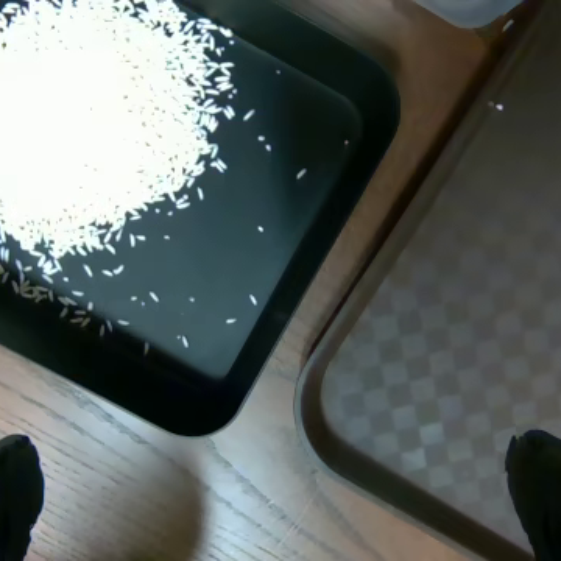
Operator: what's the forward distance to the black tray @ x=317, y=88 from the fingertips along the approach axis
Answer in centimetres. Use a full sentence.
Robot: In the gripper's forward direction, the gap from the tips to the black tray @ x=317, y=88 measures 19.3 centimetres.
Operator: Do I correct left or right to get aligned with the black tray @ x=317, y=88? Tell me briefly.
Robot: The black tray @ x=317, y=88 lies to the gripper's right.
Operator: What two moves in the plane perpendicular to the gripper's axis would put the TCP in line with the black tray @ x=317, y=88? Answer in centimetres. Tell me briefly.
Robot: You'd move 2.3 centimetres right and 4.9 centimetres up.
